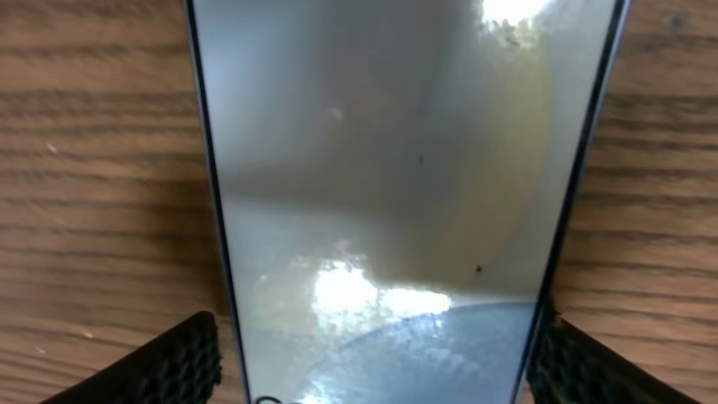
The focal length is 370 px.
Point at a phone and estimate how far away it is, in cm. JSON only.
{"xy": [399, 111], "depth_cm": 7.4}
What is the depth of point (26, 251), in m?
0.098
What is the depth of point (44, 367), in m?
0.116
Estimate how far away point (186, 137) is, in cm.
8.1
